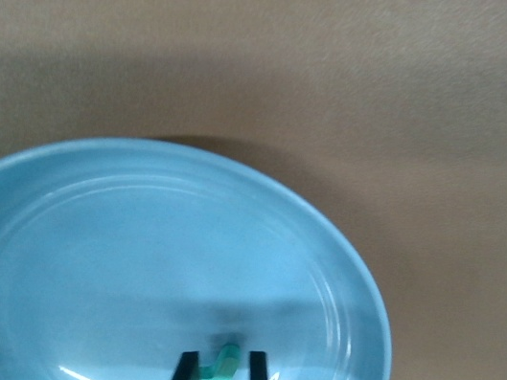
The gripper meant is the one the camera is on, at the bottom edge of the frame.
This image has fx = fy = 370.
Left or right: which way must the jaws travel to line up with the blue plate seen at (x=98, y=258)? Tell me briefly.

Confirmed: left.

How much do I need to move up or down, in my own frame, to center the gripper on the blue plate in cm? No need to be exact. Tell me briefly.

Nudge it 5 cm up.

